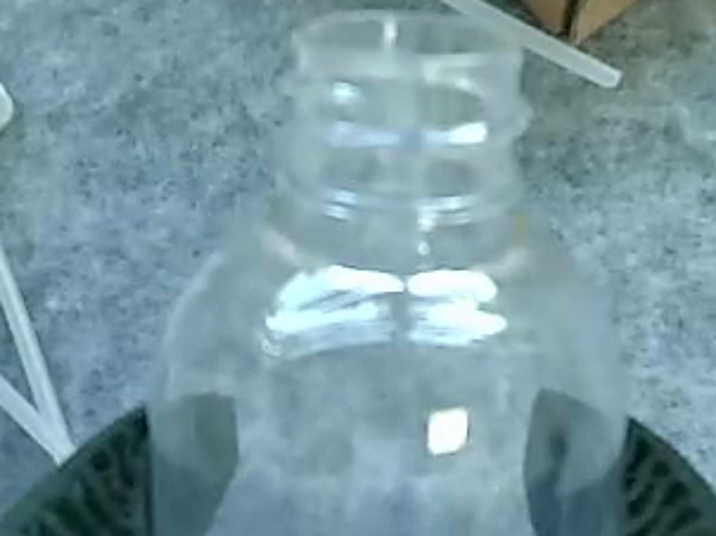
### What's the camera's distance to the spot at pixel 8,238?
172 mm

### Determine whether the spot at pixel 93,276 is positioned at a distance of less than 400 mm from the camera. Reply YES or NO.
YES

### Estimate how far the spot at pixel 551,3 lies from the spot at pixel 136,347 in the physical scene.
85 mm

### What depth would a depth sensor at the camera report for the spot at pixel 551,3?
168 mm

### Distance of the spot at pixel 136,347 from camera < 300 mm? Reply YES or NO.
YES

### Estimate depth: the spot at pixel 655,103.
172 mm

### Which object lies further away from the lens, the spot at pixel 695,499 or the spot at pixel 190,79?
the spot at pixel 190,79

